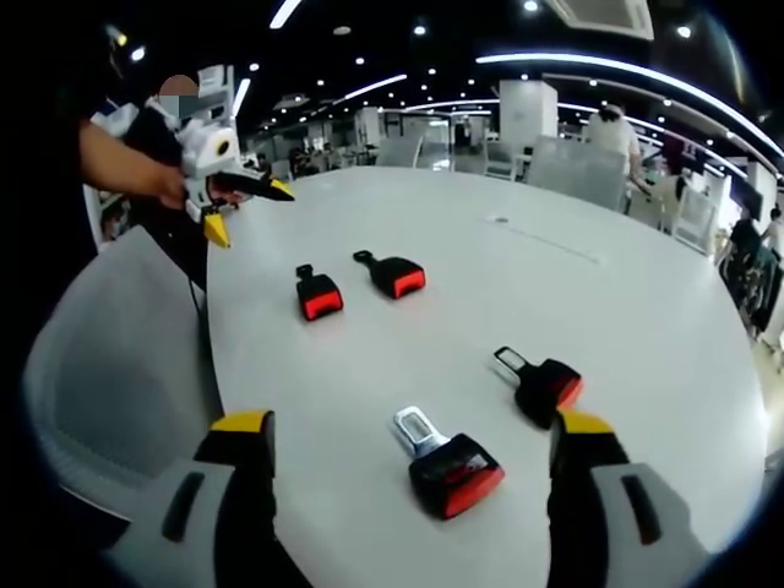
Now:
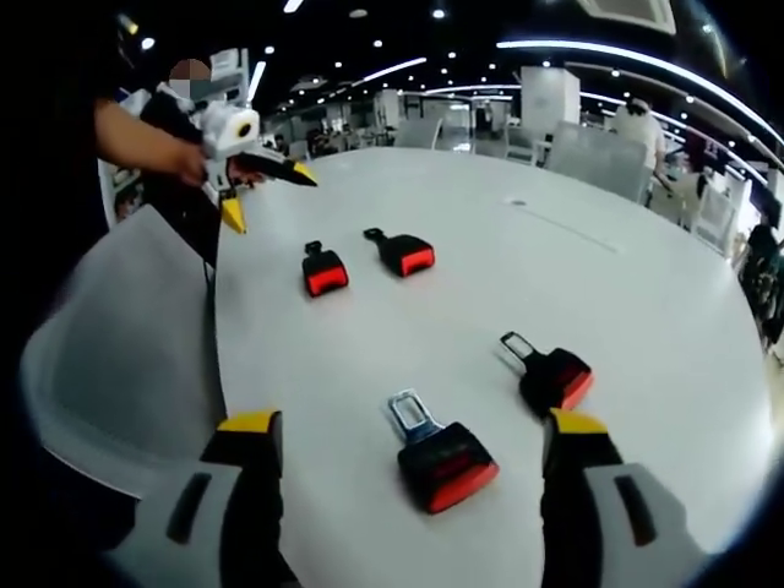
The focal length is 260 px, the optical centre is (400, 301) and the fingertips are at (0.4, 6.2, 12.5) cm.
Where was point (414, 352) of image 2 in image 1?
[413, 371]
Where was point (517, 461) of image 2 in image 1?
[520, 467]
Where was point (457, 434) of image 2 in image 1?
[463, 444]
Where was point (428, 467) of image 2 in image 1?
[439, 476]
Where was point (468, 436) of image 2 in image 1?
[474, 445]
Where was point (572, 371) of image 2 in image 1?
[563, 380]
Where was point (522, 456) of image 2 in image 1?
[524, 462]
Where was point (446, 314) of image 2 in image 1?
[440, 333]
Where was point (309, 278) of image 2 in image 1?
[305, 303]
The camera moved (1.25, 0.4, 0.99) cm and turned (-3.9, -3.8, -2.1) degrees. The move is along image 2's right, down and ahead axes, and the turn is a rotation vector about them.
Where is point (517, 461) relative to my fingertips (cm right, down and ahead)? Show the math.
Match in image 1: (520, 467)
Lens distortion: too large to triangulate
Depth by eye ≈ 13.8 cm
Right of the camera ≈ 7.9 cm
Down from the camera ≈ 10.8 cm
From the fingertips = (right, down, depth) - fingertips = (7.9, 10.8, 13.8) - (0.4, 6.2, 12.5) = (7.5, 4.6, 1.3) cm
Between the fingers? no
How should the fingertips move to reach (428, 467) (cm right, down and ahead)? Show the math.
Match in image 1: (439, 476)
Lens distortion: significant, but it mostly cancels in the depth
Corrected for the turn = (439, 476) rotated by (3.9, 3.8, 2.1) degrees = (449, 455)
Disparity in x = 449 - 428 = 21 px
Pixels from centre = 449 - 400 = 49 px
Depth = (focal length · move right - pixels from centre · move ahead) / disparity = (260 · 1.25 - 49 · 0.99) / 21 = (325 - 48.51) / 21 = 276.49 / 21 = 13.2 cm
Right of the camera ≈ 1.7 cm
Down from the camera ≈ 10.0 cm
From the fingertips = (right, down, depth) - fingertips = (1.7, 10.0, 13.2) - (0.4, 6.2, 12.5) = (1.3, 3.8, 0.7) cm
Between the fingers? no
